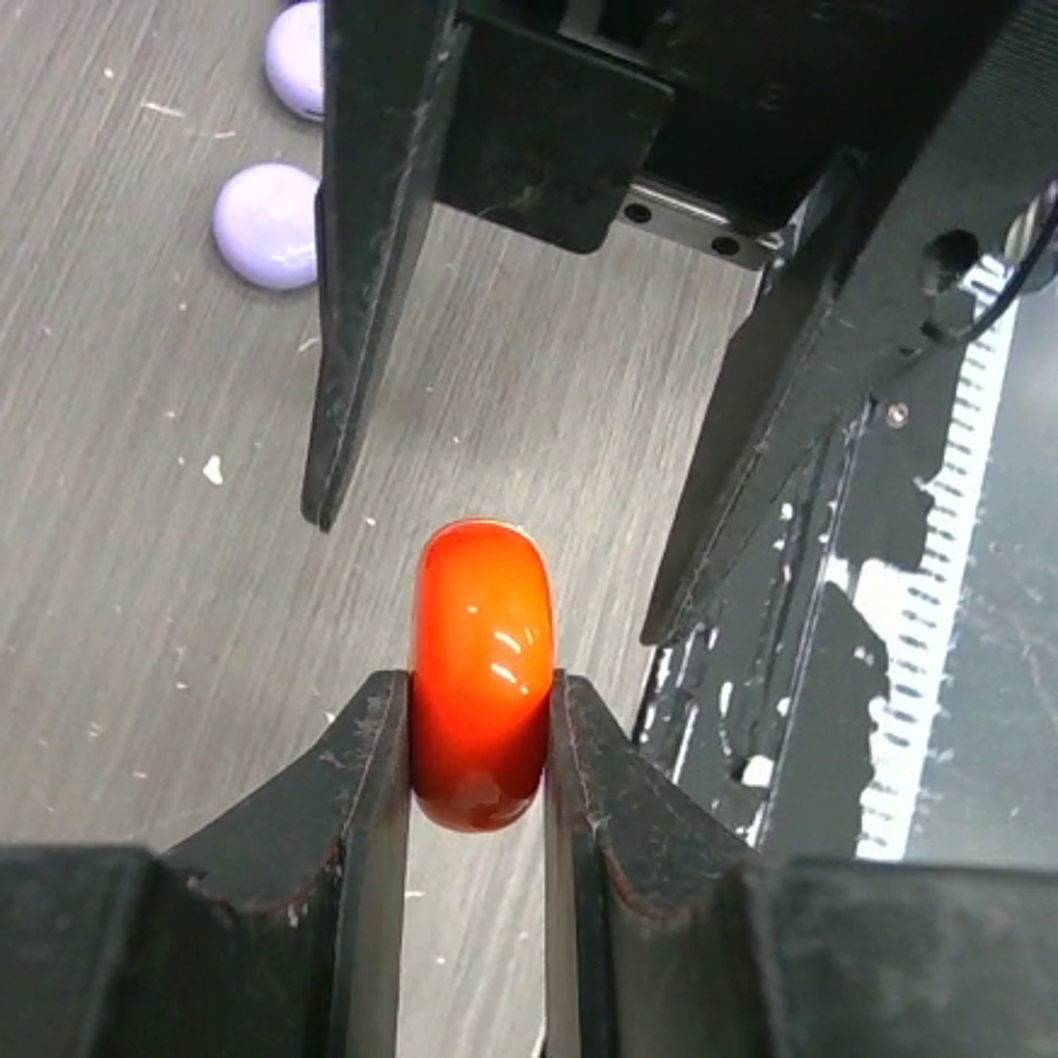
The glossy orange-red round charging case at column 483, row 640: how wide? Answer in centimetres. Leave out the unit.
2.0
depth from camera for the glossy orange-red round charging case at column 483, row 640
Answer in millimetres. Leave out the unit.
131
